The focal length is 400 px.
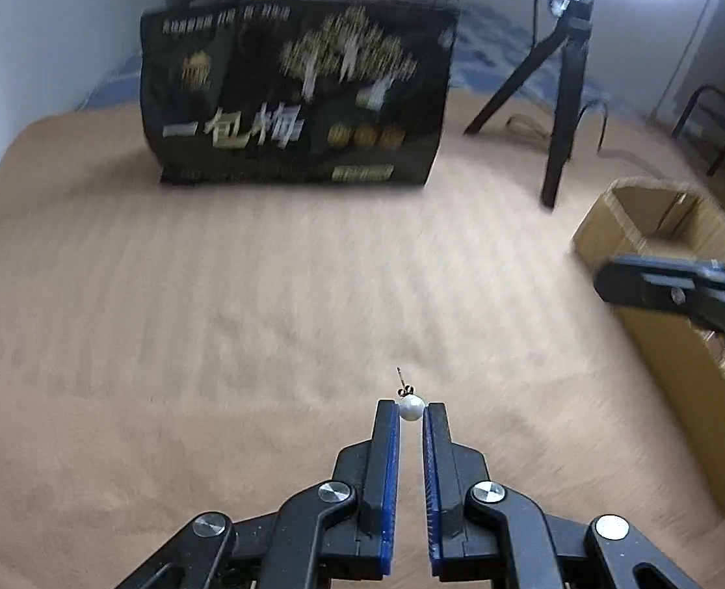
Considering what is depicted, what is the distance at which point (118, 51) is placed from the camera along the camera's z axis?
0.562 metres

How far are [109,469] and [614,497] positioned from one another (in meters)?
0.274

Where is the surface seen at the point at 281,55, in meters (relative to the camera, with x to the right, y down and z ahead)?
(-0.062, -0.170, 0.247)

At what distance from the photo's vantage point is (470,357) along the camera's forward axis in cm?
22.5

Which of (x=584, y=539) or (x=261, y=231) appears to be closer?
(x=584, y=539)

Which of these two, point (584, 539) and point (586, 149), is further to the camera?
point (586, 149)

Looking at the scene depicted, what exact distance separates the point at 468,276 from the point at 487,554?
221 mm

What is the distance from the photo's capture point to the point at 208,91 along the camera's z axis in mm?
256

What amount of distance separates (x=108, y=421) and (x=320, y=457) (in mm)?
120

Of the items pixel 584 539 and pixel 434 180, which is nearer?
pixel 584 539

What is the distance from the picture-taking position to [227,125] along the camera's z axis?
0.901 feet

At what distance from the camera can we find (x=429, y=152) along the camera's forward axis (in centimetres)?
30.0

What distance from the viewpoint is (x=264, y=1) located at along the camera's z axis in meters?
0.217

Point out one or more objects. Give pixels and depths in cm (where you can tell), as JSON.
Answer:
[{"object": "tan blanket", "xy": [210, 325], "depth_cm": 22.5}, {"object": "white pearl earring", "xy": [409, 407]}, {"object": "ring light tripod", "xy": [562, 91]}, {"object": "black snack bag", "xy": [295, 96], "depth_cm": 26.8}]

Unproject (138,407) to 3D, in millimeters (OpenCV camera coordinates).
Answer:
(-124, 59, 188)

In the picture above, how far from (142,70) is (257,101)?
0.100 metres

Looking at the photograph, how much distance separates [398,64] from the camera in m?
0.255

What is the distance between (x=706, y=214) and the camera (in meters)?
0.278
